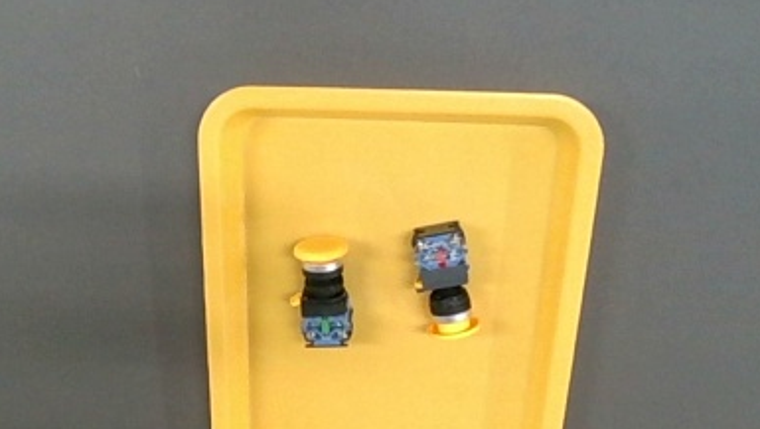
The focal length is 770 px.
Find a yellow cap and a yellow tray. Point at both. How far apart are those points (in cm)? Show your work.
Yellow cap: at (318, 250), depth ≈ 53.7 cm
Yellow tray: at (405, 426), depth ≈ 61.0 cm
Gap in the image plane ≈ 15.2 cm
Depth gap = 61.0 - 53.7 = 7.3 cm
Distance = √(gap in the image plane² + depth gap²) = √(15.2² + 7.3²) = 16.9 cm
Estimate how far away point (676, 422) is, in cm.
58.0
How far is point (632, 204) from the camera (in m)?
0.525
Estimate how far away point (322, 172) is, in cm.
54.2
